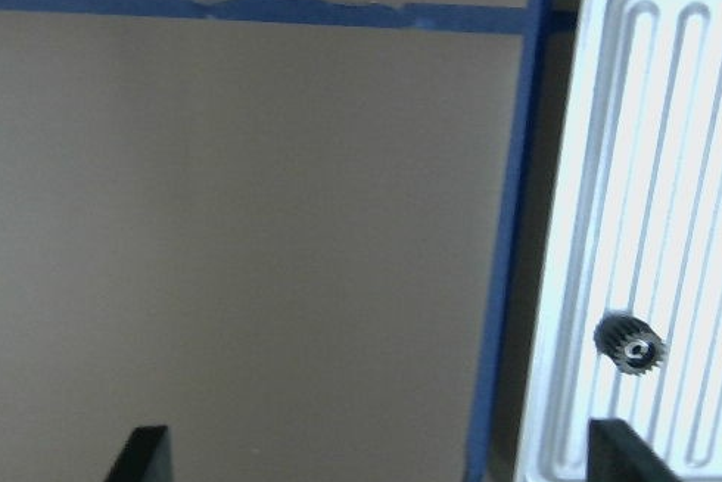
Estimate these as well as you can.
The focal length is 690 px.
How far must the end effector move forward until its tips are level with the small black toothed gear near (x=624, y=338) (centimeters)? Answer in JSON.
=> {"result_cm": 13.6}
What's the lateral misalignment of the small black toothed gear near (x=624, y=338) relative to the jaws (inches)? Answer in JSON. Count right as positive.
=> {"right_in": 4.6}
